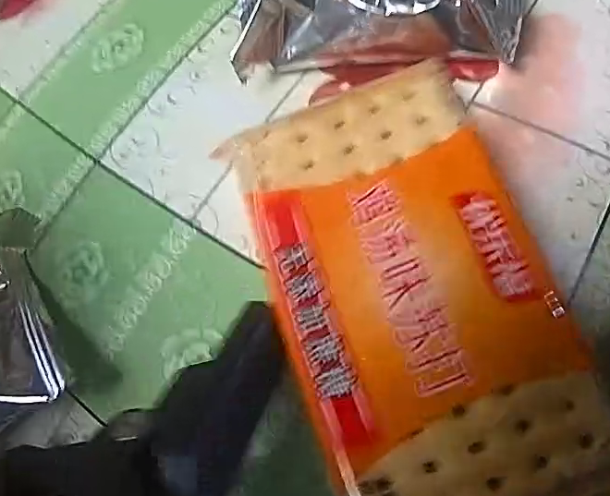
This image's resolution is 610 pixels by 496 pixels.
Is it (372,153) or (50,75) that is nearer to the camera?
(372,153)

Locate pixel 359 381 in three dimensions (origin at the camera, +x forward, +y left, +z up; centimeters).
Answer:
(10.5, -1.0, -2.5)

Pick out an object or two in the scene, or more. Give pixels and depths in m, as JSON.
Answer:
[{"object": "orange cracker pack", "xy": [462, 339], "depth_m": 0.103}]

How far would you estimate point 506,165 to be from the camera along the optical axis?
13.7 centimetres

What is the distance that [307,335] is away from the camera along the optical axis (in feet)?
0.366

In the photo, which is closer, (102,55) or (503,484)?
(503,484)

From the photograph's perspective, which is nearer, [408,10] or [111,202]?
[408,10]

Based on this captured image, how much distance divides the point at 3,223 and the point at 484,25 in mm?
161

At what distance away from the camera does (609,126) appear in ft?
0.440

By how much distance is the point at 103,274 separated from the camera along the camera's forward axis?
0.509 ft

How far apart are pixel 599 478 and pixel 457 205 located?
0.205ft

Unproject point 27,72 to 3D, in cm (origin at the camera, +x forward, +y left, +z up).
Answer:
(20.6, 11.8, 6.5)

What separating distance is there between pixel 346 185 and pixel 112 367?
7.9 cm

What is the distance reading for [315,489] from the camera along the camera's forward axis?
11.9 centimetres

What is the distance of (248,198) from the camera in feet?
0.430

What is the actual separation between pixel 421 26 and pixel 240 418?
0.108 metres

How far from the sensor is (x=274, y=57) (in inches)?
6.27

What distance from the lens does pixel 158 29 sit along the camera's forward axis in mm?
194
